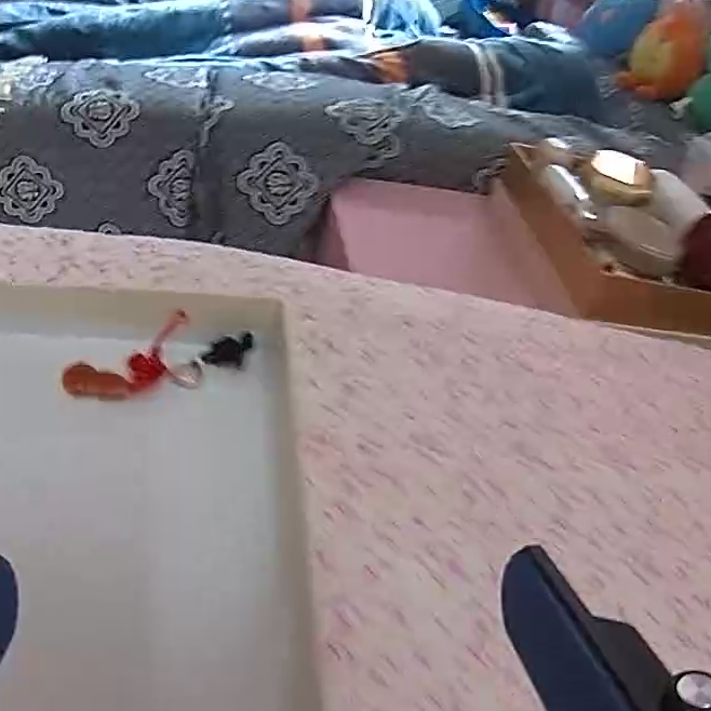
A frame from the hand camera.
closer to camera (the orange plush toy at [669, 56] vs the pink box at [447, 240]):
The pink box
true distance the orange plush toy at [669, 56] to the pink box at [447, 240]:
78.7 centimeters
